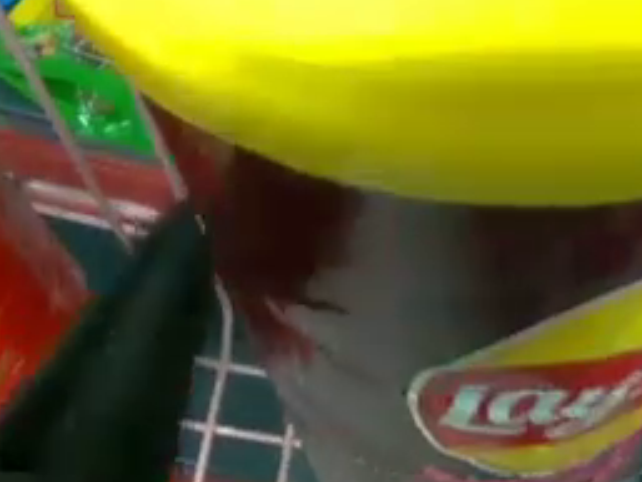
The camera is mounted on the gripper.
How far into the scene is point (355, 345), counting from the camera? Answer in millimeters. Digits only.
78

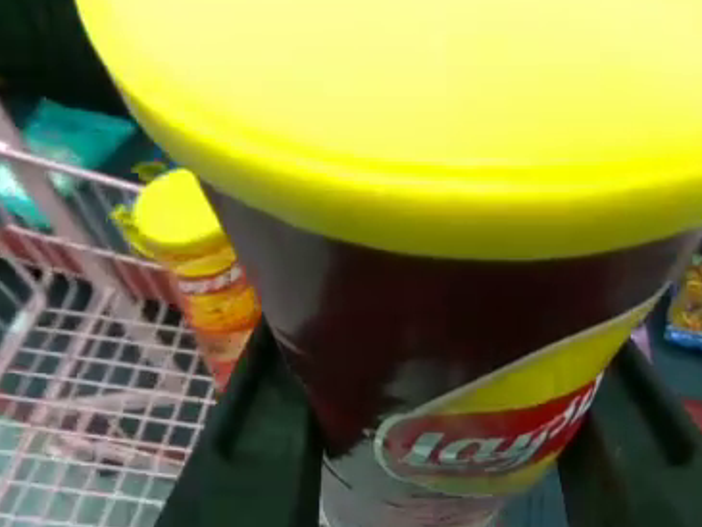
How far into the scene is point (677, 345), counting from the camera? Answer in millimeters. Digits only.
692

